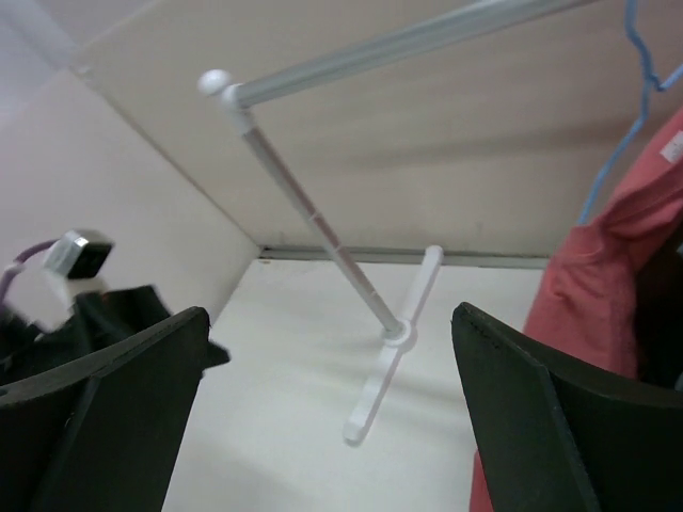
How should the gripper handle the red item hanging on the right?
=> Pinch a fold of it gently and lift slowly so it does not snag or pull the stand over.
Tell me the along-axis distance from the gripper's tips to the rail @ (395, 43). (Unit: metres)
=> 0.224
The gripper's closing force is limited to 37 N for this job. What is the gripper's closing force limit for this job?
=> The closing force limit is 37 N.
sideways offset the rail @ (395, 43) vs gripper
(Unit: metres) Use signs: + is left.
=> -0.043
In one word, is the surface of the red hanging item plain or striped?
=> Plain
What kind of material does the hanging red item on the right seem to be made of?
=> Soft cloth or fabric
